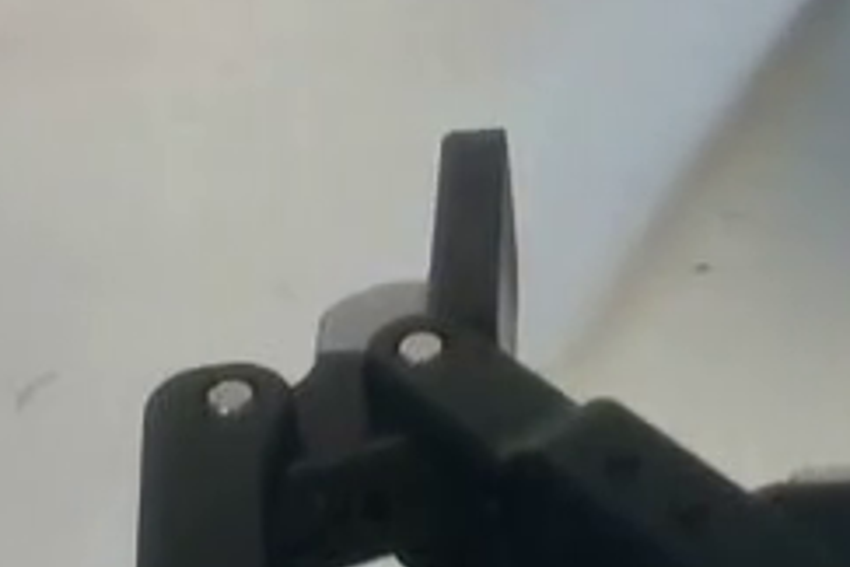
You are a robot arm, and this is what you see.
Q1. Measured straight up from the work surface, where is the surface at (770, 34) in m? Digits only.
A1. 0.019

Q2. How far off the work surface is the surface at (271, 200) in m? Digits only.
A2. 0.000

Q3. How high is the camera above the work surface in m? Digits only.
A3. 0.500

